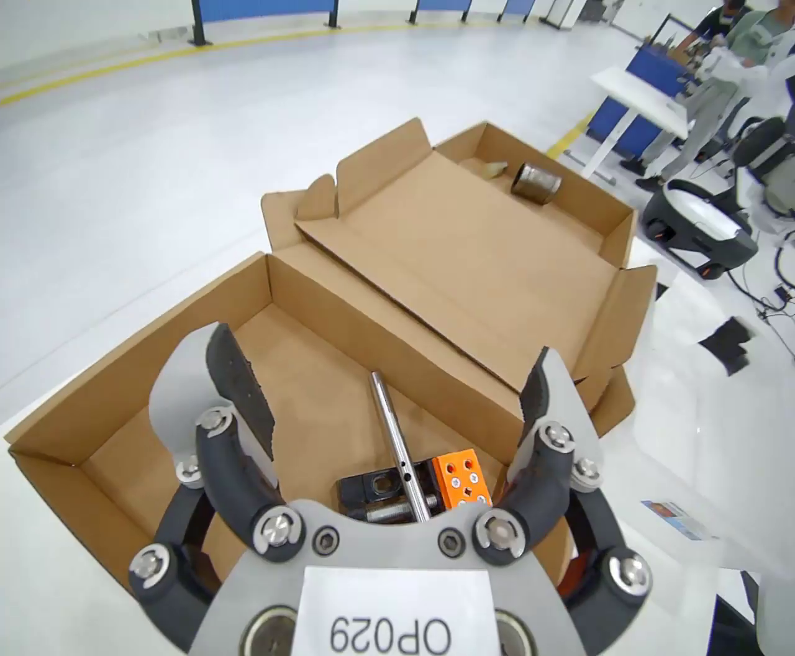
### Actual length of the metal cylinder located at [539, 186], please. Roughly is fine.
3 inches

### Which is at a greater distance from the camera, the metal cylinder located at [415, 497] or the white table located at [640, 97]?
the white table

